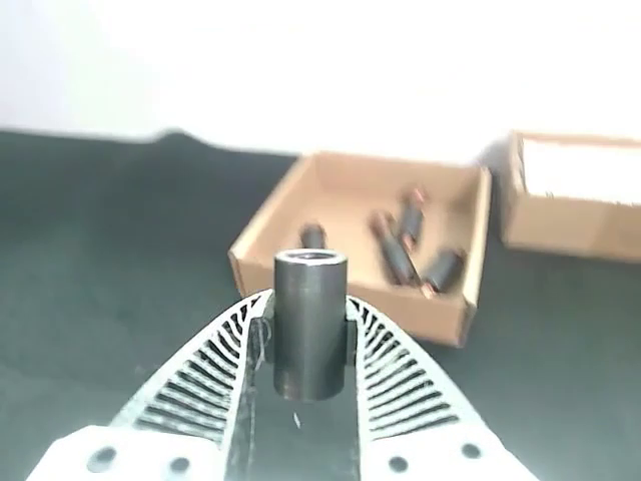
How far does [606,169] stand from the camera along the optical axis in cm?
36.1

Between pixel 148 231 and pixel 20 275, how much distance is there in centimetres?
9.9

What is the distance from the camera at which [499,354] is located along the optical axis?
0.906 ft

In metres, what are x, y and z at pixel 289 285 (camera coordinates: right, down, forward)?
(-0.007, 0.014, 0.121)

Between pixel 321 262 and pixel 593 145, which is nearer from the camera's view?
pixel 321 262

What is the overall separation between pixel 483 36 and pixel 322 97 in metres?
0.15

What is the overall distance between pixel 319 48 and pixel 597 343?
323mm

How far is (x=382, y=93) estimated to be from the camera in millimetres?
427

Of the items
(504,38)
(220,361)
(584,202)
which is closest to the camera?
(220,361)

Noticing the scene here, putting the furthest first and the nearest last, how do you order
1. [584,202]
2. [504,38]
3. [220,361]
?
[504,38], [584,202], [220,361]

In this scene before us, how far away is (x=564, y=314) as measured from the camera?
298 mm

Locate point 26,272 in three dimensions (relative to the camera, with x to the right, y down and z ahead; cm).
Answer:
(-22.7, 3.0, 35.7)

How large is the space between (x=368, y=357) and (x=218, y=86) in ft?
1.39

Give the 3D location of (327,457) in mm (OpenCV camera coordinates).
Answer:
(5, 117, 240)

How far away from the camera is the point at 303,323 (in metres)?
0.12

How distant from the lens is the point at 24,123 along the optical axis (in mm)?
575

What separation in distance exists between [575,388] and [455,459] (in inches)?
8.99

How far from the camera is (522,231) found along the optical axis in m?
0.34

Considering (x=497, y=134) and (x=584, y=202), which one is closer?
(x=584, y=202)

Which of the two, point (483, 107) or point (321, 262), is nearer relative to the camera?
point (321, 262)

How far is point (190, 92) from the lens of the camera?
0.48 m

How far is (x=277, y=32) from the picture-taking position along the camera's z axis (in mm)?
422

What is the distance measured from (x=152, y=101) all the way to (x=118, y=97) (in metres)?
0.04
